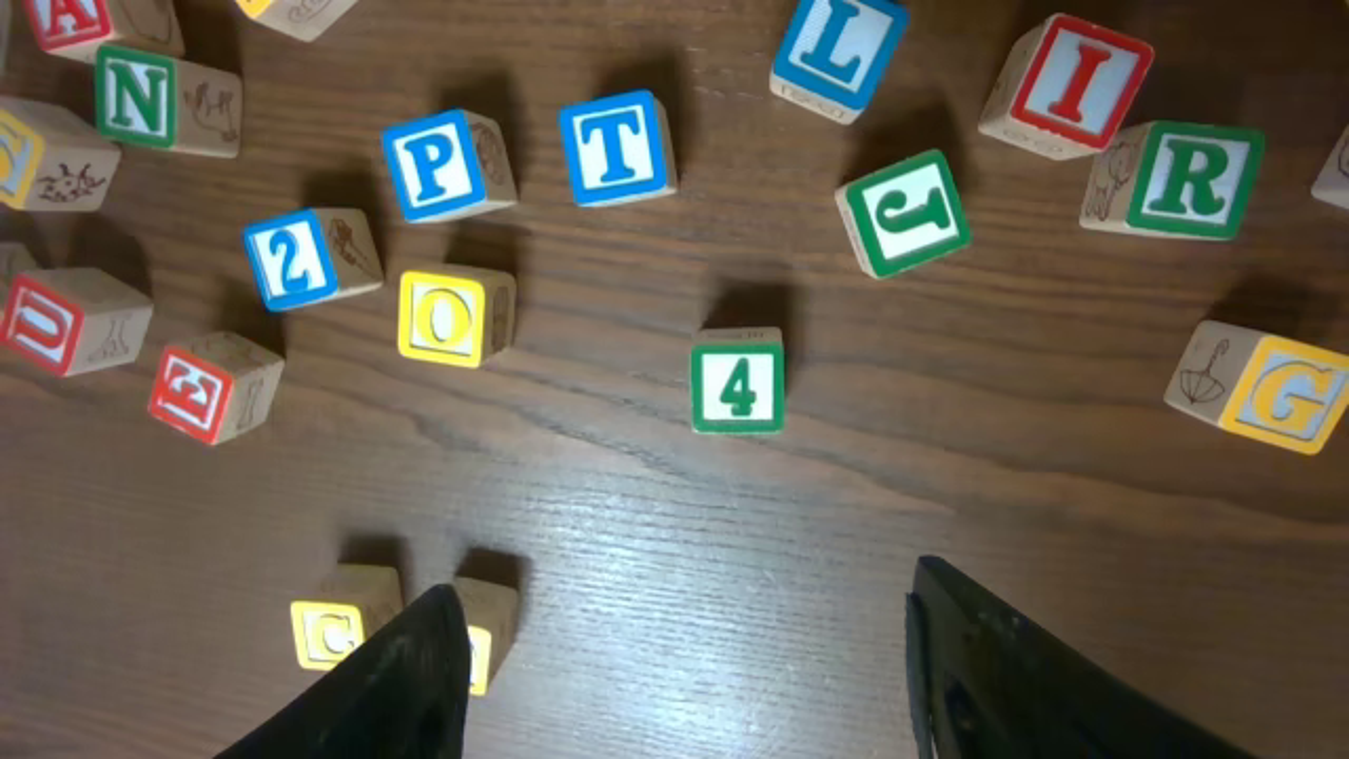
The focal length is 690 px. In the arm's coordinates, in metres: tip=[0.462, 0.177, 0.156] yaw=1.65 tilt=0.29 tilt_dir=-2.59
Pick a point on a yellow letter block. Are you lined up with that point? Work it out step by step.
Yellow letter block: at (456, 298)
Going straight down, the gripper lands at: (724, 415)
Gap right in the image ≈ -0.090 m
Gap up in the image ≈ 0.037 m
Image right, in the arm's axes = (cos(yaw), sin(yaw)) = (cos(1.65), sin(1.65)) = (-0.079, 0.997)
Image up, in the arm's axes = (-sin(yaw), cos(yaw)) = (-0.997, -0.079)
Move = gap right × image right + gap up × image up = -0.090 × (-0.079, 0.997) + 0.037 × (-0.997, -0.079) = (-0.030, -0.093) m
New position = tip + move = (0.462, 0.177) + (-0.030, -0.093) = (0.432, 0.084) m
Length of the move = √((-0.030)² + (-0.093)²) = 0.098 m
Lined up (within 0.02 m)? 0.098 ≥ 0.02, so no
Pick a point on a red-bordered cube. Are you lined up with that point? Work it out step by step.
Red-bordered cube: at (1076, 70)
Going straight down, the gripper lands at: (724, 415)
Gap right in the image ≈ 0.095 m
Gap up in the image ≈ 0.102 m
Image right, in the arm's axes = (cos(yaw), sin(yaw)) = (cos(1.65), sin(1.65)) = (-0.079, 0.997)
Image up, in the arm's axes = (-sin(yaw), cos(yaw)) = (-0.997, -0.079)
Move = gap right × image right + gap up × image up = 0.095 × (-0.079, 0.997) + 0.102 × (-0.997, -0.079) = (-0.109, 0.087) m
New position = tip + move = (0.462, 0.177) + (-0.109, 0.087) = (0.353, 0.264) m
Length of the move = √((-0.109)² + 0.087²) = 0.139 m
Lined up (within 0.02 m)? 0.139 ≥ 0.02, so no
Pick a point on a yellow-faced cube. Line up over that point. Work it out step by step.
Yellow-faced cube: at (490, 599)
Going straight down, the gripper lands at: (724, 415)
Gap right in the image ≈ -0.094 m
Gap up in the image ≈ -0.085 m
Image right, in the arm's axes = (cos(yaw), sin(yaw)) = (cos(1.65), sin(1.65)) = (-0.079, 0.997)
Image up, in the arm's axes = (-sin(yaw), cos(yaw)) = (-0.997, -0.079)
Move = gap right × image right + gap up × image up = -0.094 × (-0.079, 0.997) + (-0.085) × (-0.997, -0.079) = (0.092, -0.087) m
New position = tip + move = (0.462, 0.177) + (0.092, -0.087) = (0.554, 0.090) m
Length of the move = √(0.092² + (-0.087)²) = 0.127 m
Lined up before the move (within 0.02 m)? 0.127 ≥ 0.02, so no
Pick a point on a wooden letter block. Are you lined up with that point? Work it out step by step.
Wooden letter block: at (1257, 382)
Going straight down, the gripper lands at: (724, 415)
Gap right in the image ≈ 0.156 m
Gap up in the image ≈ 0.015 m
Image right, in the arm's axes = (cos(yaw), sin(yaw)) = (cos(1.65), sin(1.65)) = (-0.079, 0.997)
Image up, in the arm's axes = (-sin(yaw), cos(yaw)) = (-0.997, -0.079)
Move = gap right × image right + gap up × image up = 0.156 × (-0.079, 0.997) + 0.015 × (-0.997, -0.079) = (-0.027, 0.154) m
New position = tip + move = (0.462, 0.177) + (-0.027, 0.154) = (0.435, 0.331) m
Length of the move = √((-0.027)² + 0.154²) = 0.156 m
Lined up (within 0.02 m)? 0.156 ≥ 0.02, so no
